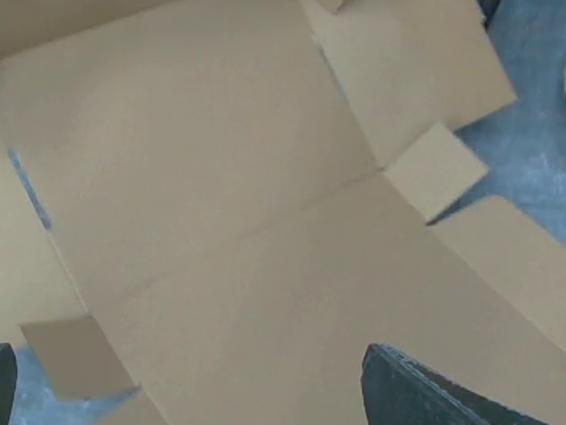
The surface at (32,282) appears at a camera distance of 37.3 cm.
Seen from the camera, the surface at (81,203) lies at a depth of 39.9 cm.
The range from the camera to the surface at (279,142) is 46.5 cm.
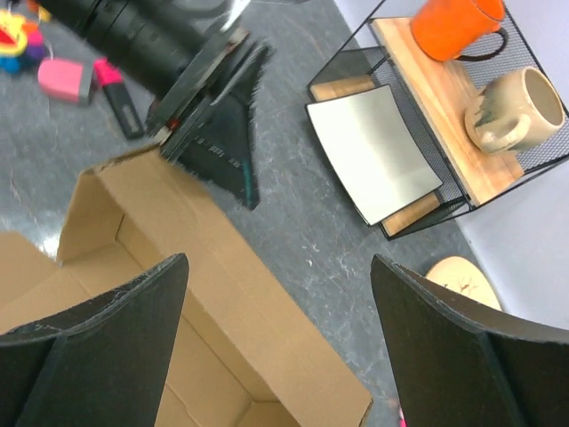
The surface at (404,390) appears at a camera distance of 11.0 cm.
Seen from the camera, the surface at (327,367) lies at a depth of 25.6 cm.
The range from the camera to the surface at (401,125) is 63.4 cm.
